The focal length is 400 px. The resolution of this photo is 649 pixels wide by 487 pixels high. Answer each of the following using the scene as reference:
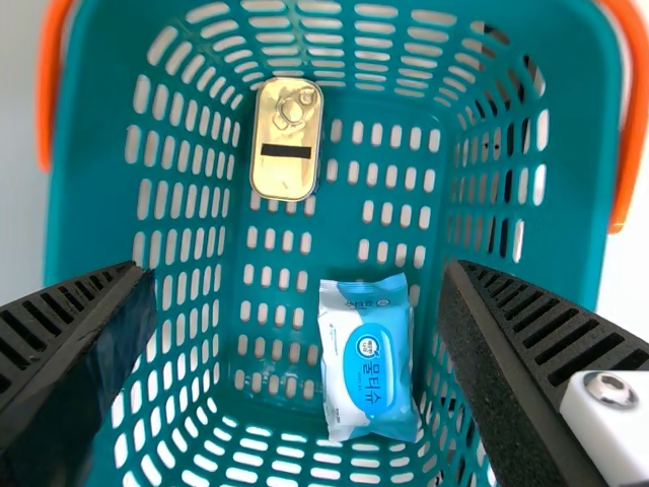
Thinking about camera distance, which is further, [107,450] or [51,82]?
[107,450]

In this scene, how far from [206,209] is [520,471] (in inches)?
11.57

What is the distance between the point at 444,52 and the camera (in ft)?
0.858

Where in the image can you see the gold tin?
[286,142]

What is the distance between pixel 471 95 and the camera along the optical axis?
0.971ft

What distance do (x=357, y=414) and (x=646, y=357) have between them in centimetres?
29.9

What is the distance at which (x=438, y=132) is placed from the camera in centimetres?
36.8

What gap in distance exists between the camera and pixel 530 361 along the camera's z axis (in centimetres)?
7.6

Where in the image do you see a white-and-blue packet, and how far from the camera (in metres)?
[367, 360], 0.334 metres

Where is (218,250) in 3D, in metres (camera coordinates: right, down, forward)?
(-0.095, 0.012, 0.355)

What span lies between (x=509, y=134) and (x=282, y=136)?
0.175 meters

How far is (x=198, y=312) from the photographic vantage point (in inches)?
13.20

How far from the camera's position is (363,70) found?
0.314m

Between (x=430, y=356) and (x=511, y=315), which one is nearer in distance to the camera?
(x=511, y=315)

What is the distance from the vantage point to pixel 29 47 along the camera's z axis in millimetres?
363

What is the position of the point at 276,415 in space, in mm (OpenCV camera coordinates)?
(-48, 177, 392)

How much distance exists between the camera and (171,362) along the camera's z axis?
0.304 meters

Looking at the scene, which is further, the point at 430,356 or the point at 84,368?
the point at 430,356

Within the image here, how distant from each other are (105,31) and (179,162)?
0.100 meters
